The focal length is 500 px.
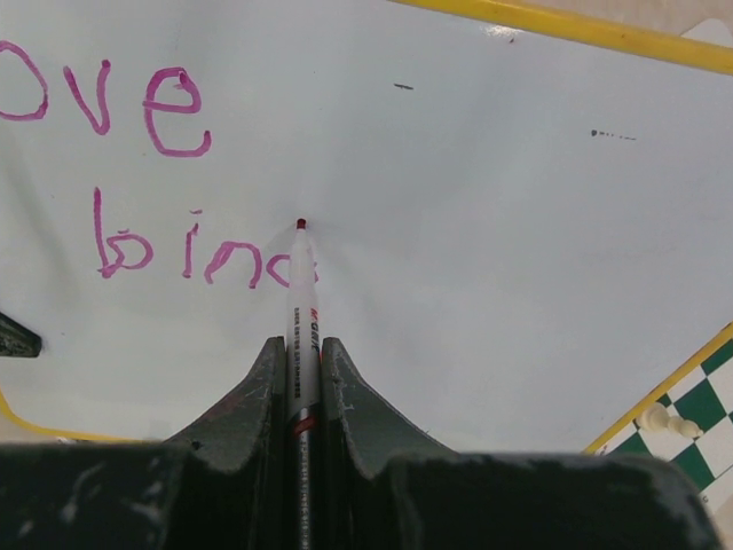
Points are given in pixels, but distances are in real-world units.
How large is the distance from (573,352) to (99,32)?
0.231m

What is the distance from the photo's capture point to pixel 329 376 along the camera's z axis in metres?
0.103

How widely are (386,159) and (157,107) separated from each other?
0.076m

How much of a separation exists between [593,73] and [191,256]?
0.151m

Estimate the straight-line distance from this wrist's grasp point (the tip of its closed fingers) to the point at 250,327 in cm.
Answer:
8.3

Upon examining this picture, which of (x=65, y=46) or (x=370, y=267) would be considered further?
(x=370, y=267)

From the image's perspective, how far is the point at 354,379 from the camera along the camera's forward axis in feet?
0.337

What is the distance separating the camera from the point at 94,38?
0.443 ft

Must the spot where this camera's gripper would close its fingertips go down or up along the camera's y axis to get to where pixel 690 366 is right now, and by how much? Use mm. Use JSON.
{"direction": "down", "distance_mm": 23}

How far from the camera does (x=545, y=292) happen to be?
21.5 centimetres

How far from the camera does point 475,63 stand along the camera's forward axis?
146mm

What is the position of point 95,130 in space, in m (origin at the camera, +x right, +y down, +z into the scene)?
(-0.089, -0.048, 0.155)

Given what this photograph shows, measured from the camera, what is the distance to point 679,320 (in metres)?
0.231

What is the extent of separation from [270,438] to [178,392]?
211mm

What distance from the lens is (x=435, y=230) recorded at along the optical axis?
189 mm

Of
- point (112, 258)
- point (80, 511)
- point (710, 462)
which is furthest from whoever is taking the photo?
point (710, 462)

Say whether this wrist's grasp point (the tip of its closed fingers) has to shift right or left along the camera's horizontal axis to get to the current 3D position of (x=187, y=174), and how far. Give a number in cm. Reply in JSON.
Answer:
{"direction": "left", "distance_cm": 4.5}

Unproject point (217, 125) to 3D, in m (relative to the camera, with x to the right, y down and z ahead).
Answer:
(-0.048, -0.048, 0.156)

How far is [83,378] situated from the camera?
248 mm

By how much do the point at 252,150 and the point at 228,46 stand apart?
34 millimetres

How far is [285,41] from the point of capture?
0.139 meters

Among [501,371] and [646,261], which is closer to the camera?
[646,261]

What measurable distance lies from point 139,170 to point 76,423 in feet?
0.641

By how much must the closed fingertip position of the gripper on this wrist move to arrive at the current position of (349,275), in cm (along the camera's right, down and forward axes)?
(1.0, -2.1, 5.5)

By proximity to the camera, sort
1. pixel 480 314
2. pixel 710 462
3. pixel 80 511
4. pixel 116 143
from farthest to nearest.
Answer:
pixel 710 462 → pixel 480 314 → pixel 116 143 → pixel 80 511

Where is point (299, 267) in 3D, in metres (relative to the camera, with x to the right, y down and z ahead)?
(-0.023, -0.002, 0.163)

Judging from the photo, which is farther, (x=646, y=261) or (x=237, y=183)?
(x=646, y=261)
